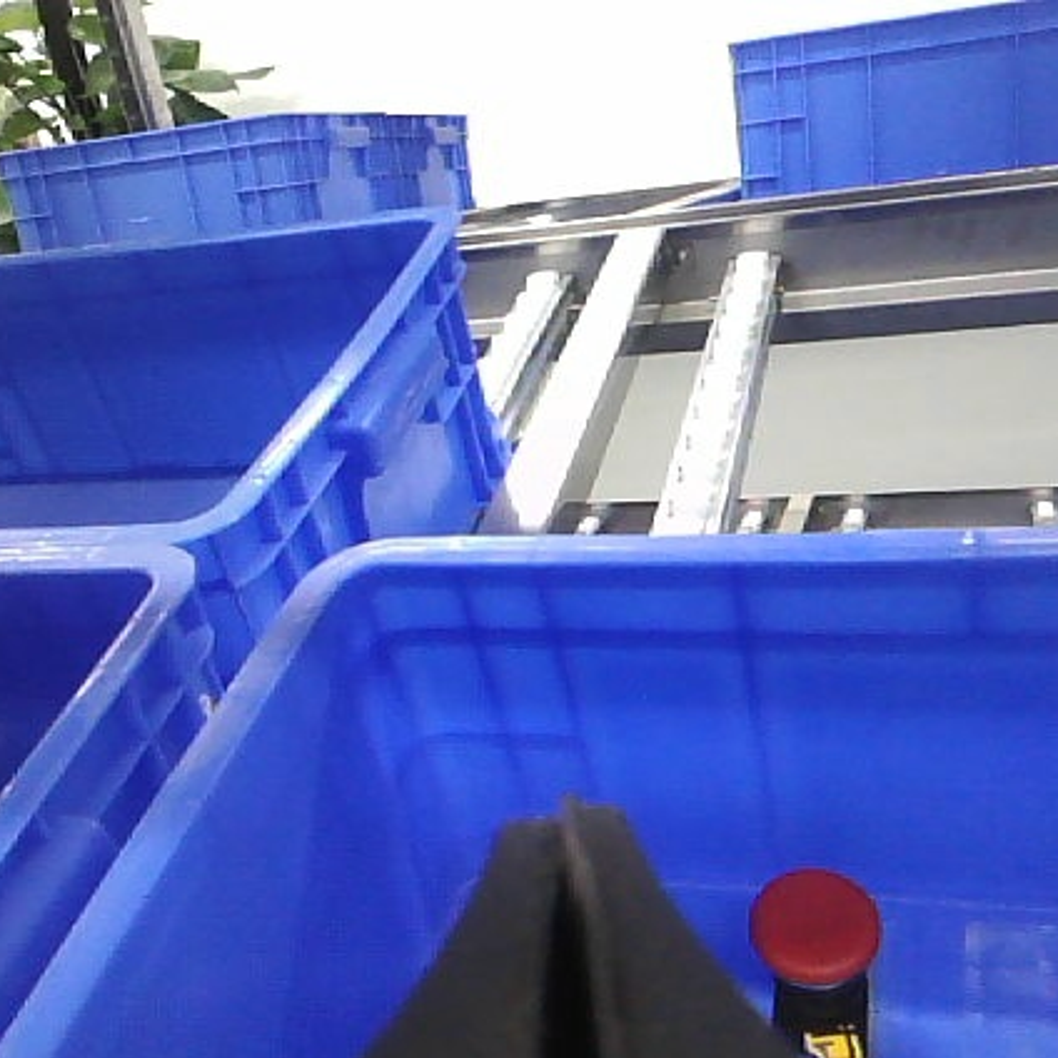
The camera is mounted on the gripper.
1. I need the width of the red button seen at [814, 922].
3.6 cm
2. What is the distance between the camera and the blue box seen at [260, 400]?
76.3 cm
